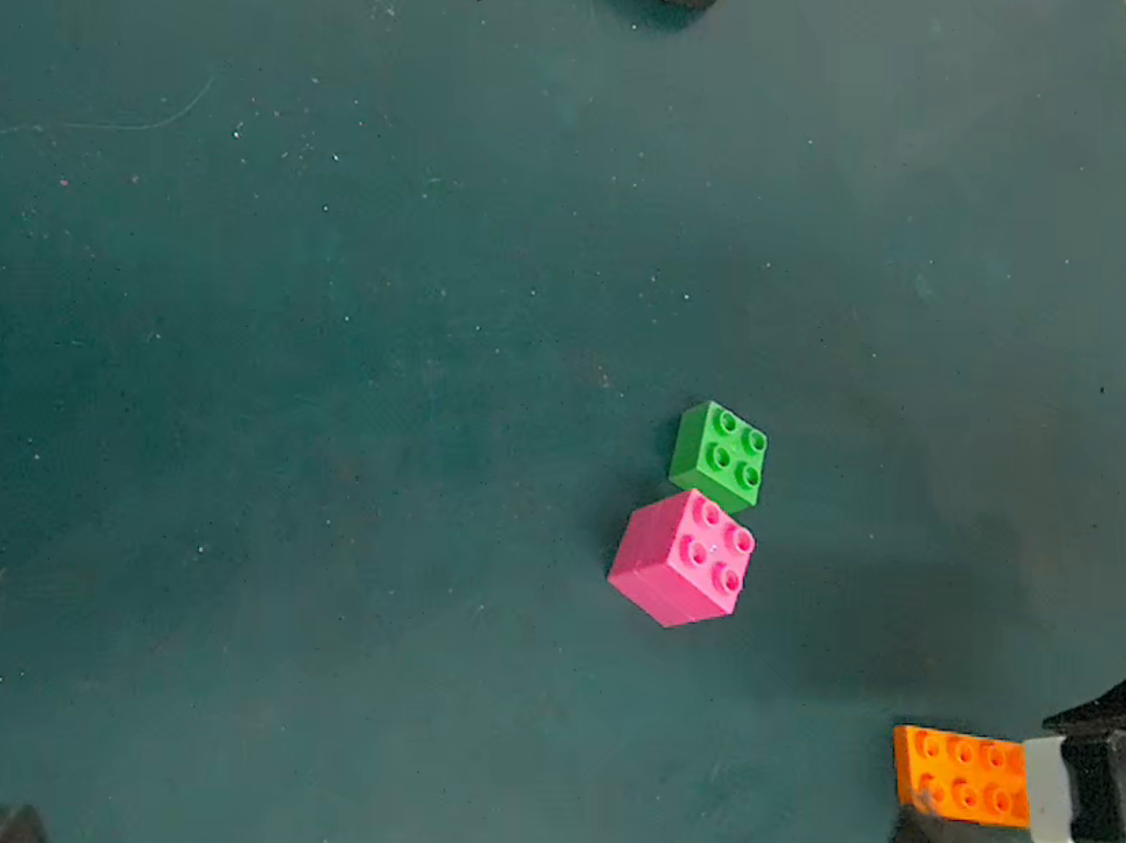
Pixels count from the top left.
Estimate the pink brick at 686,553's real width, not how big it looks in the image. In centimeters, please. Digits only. 4
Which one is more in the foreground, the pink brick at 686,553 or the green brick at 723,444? pink brick
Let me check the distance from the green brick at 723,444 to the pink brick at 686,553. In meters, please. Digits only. 0.06
